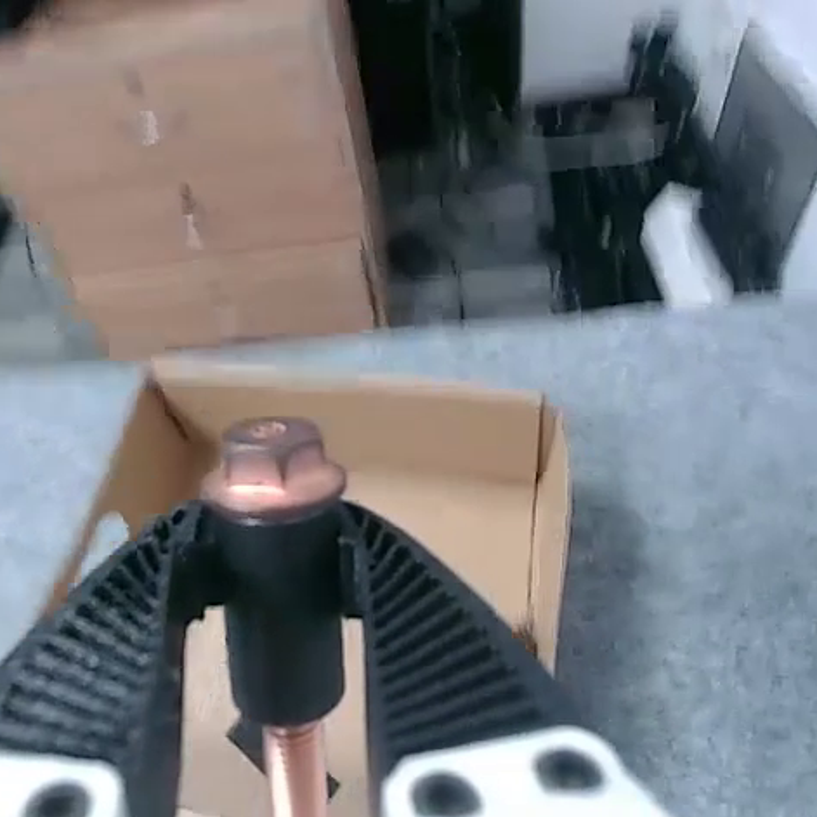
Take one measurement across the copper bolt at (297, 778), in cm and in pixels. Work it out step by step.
Actual size: about 1.1 cm
Edges: (270, 781), (327, 776)
Size in pixels = sqrt((327 - 270)^2 + (781 - 776)^2) = 57 px
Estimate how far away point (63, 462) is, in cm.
43.2
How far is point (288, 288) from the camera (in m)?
1.20
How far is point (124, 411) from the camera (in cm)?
44.7
